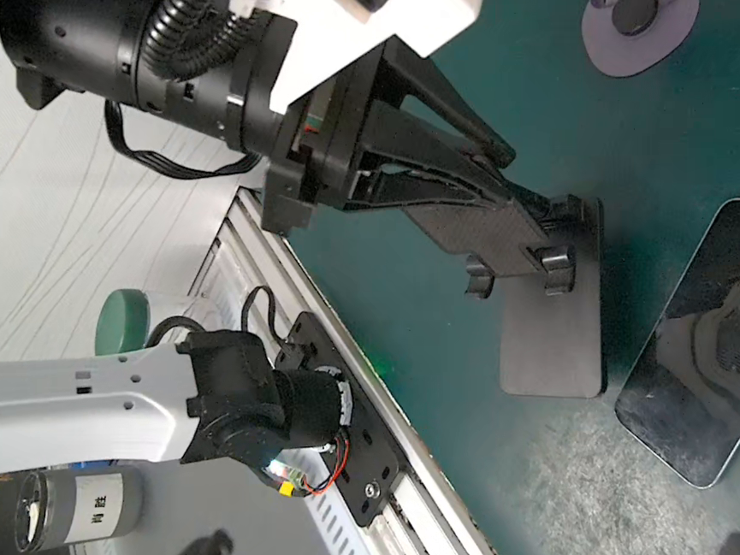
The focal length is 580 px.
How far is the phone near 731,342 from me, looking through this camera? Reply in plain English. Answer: From the lens, the phone near 731,342 is about 0.294 meters away.
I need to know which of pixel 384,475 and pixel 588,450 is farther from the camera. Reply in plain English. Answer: Between pixel 384,475 and pixel 588,450, the greater distance from the camera belongs to pixel 384,475.
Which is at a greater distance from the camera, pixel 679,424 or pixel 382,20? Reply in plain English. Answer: Between pixel 679,424 and pixel 382,20, the greater distance from the camera belongs to pixel 679,424.
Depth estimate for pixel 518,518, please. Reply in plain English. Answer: The camera sees pixel 518,518 at a depth of 0.392 meters.
